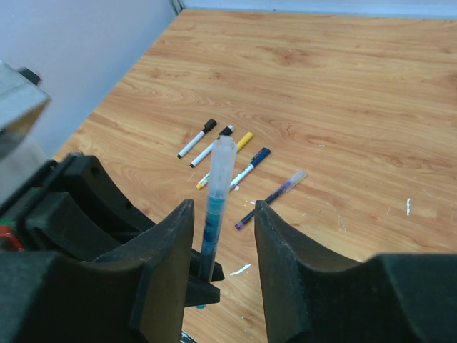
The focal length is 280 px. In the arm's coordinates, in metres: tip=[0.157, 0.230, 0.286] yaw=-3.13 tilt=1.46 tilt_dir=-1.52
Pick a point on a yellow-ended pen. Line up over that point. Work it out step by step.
Yellow-ended pen: at (250, 135)
Going straight down, the gripper lands at: (214, 206)
Error right in the picture ~ -0.028 m (as if seen from straight overhead; perspective puts the point's pixel right of the landing spot)
Error up in the picture ~ 0.272 m
Picture right, in the arm's axes = (cos(yaw), sin(yaw)) = (cos(-3.13), sin(-3.13)) = (-1.000, -0.012)
Picture up, in the arm's axes = (-sin(yaw), cos(yaw)) = (0.012, -1.000)
Move = error right * picture right + error up * picture up = -0.028 * (-1.000, -0.012) + 0.272 * (0.012, -1.000) = (0.031, -0.272) m
New position = tip + move = (0.157, 0.230) + (0.031, -0.272) = (0.188, -0.042) m
Length of the move = sqrt(0.031**2 + (-0.272)**2) = 0.274 m
Lined up before moving (within 0.02 m)? 0.274 >= 0.02, so no
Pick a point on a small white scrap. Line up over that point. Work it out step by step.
Small white scrap: at (238, 271)
Going straight down, the gripper lands at: (214, 206)
Error right in the picture ~ -0.059 m (as if seen from straight overhead; perspective puts the point's pixel right of the landing spot)
Error up in the picture ~ 0.035 m (as if seen from straight overhead; perspective puts the point's pixel below the landing spot)
Picture right, in the arm's axes = (cos(yaw), sin(yaw)) = (cos(-3.13), sin(-3.13)) = (-1.000, -0.012)
Picture up, in the arm's axes = (-sin(yaw), cos(yaw)) = (0.012, -1.000)
Move = error right * picture right + error up * picture up = -0.059 * (-1.000, -0.012) + 0.035 * (0.012, -1.000) = (0.059, -0.034) m
New position = tip + move = (0.157, 0.230) + (0.059, -0.034) = (0.216, 0.196) m
Length of the move = sqrt(0.059**2 + (-0.034)**2) = 0.068 m
Lined up before moving (within 0.02 m)? 0.068 >= 0.02, so no
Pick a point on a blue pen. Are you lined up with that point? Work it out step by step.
Blue pen: at (264, 153)
Going straight down, the gripper lands at: (214, 206)
Error right in the picture ~ -0.004 m
Error up in the picture ~ 0.226 m
Picture right, in the arm's axes = (cos(yaw), sin(yaw)) = (cos(-3.13), sin(-3.13)) = (-1.000, -0.012)
Picture up, in the arm's axes = (-sin(yaw), cos(yaw)) = (0.012, -1.000)
Move = error right * picture right + error up * picture up = -0.004 * (-1.000, -0.012) + 0.226 * (0.012, -1.000) = (0.007, -0.226) m
New position = tip + move = (0.157, 0.230) + (0.007, -0.226) = (0.164, 0.004) m
Length of the move = sqrt(0.007**2 + (-0.226)**2) = 0.226 m
Lined up (within 0.02 m)? 0.226 >= 0.02, so no
